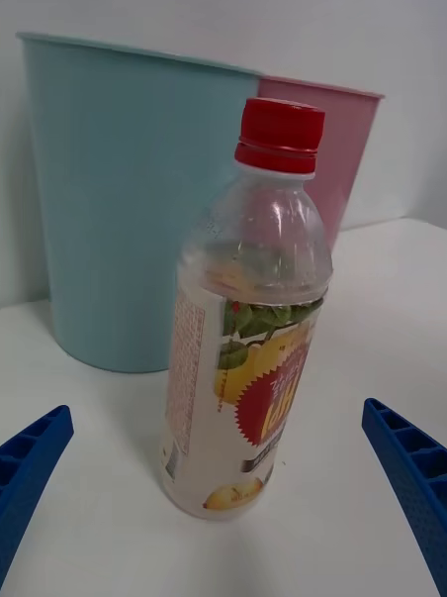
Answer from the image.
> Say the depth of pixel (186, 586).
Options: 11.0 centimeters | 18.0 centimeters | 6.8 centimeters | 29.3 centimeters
18.0 centimeters
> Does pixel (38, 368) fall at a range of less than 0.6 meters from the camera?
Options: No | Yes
Yes
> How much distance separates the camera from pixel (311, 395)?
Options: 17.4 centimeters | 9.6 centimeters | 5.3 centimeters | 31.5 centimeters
31.5 centimeters
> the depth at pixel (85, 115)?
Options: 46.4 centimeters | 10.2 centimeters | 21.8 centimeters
21.8 centimeters
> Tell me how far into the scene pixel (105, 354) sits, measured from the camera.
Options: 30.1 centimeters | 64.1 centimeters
30.1 centimeters
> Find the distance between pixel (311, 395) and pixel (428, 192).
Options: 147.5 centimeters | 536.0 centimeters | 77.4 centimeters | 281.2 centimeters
77.4 centimeters
